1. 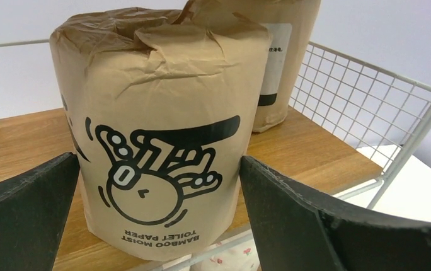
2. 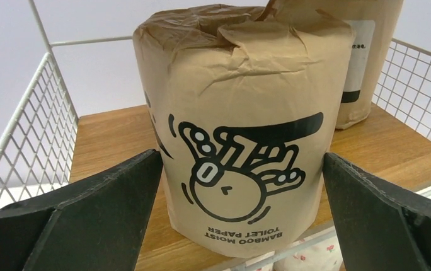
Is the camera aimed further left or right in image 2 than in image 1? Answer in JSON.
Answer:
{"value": "left"}
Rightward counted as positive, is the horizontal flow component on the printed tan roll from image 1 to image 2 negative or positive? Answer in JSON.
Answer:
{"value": "positive"}
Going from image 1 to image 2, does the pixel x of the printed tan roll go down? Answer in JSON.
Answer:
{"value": "no"}
